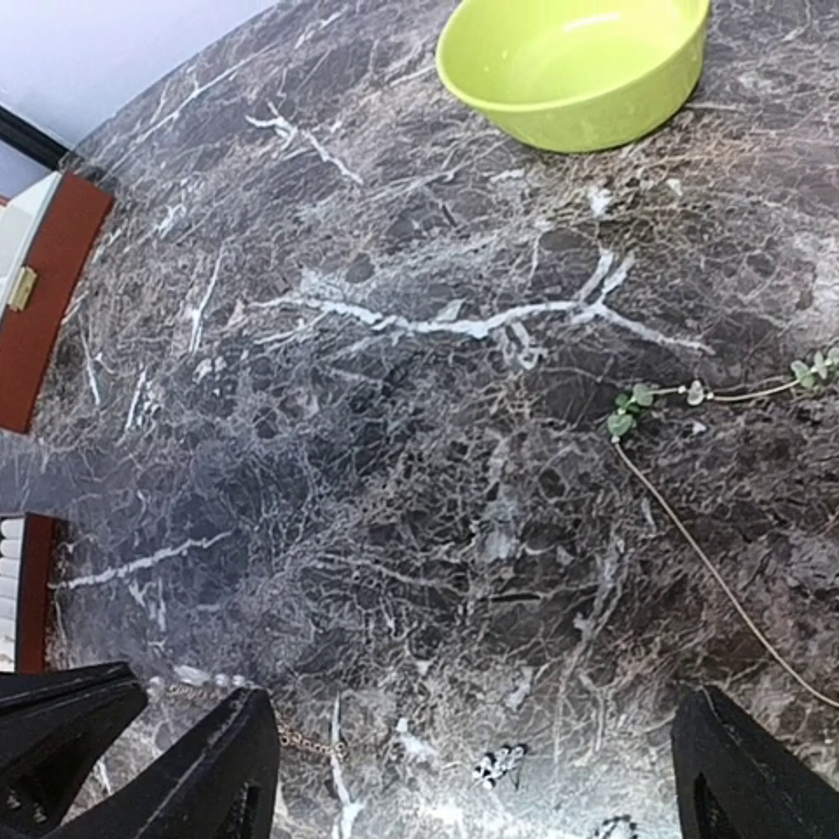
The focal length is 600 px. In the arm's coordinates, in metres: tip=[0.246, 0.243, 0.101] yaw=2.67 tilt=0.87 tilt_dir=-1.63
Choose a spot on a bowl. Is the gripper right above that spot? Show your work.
Bowl: pixel (568, 74)
Spot straight below the gripper: (606, 675)
Gap right in the image: about 0.010 m (measured in the arm's xy plane; from this camera angle, the point appears left of the landing spot)
Gap up in the image: about 0.241 m
Image right, in the arm's axes = (cos(yaw), sin(yaw)) = (cos(2.67), sin(2.67)) = (-0.891, 0.454)
Image up, in the arm's axes = (-sin(yaw), cos(yaw)) = (-0.454, -0.891)
Move = gap right * image right + gap up * image up = 0.010 * (-0.891, 0.454) + 0.241 * (-0.454, -0.891) = (-0.118, -0.210) m
Target = tip + move = (0.246, 0.243) + (-0.118, -0.210) = (0.128, 0.033) m
Distance to move = sqrt((-0.118)^2 + (-0.210)^2) = 0.241 m
Lined up (within 0.02 m)? 0.241 >= 0.02, so no
